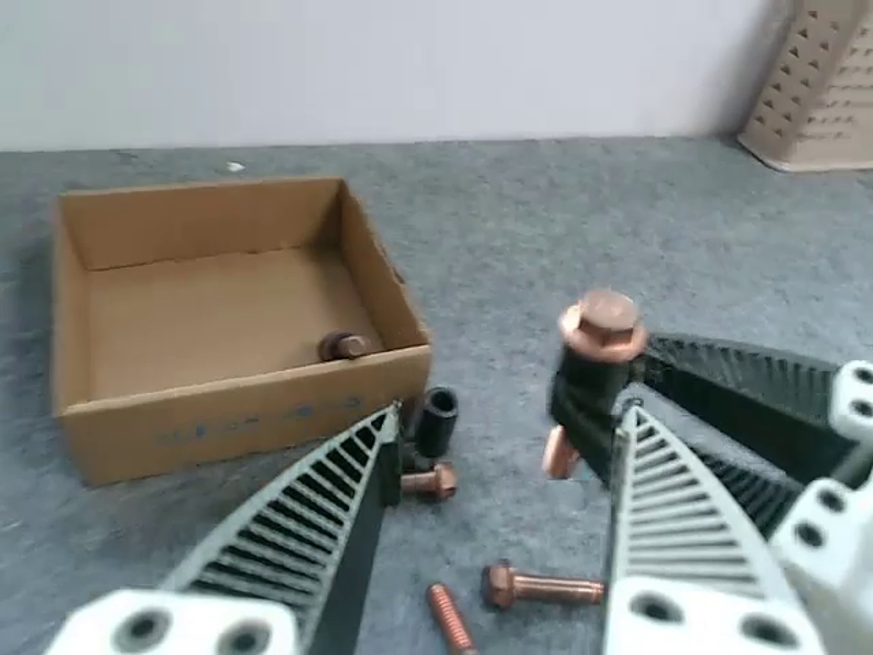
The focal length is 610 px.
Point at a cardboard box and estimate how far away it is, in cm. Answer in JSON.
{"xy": [201, 292], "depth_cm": 35.2}
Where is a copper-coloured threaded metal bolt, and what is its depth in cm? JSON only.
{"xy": [441, 601], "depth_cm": 24.6}
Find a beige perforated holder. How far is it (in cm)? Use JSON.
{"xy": [810, 122], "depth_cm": 58.8}
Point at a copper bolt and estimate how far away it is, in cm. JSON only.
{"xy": [505, 586], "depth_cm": 24.4}
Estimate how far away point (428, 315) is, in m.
0.371
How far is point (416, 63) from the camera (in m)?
0.478
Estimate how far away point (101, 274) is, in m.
0.348
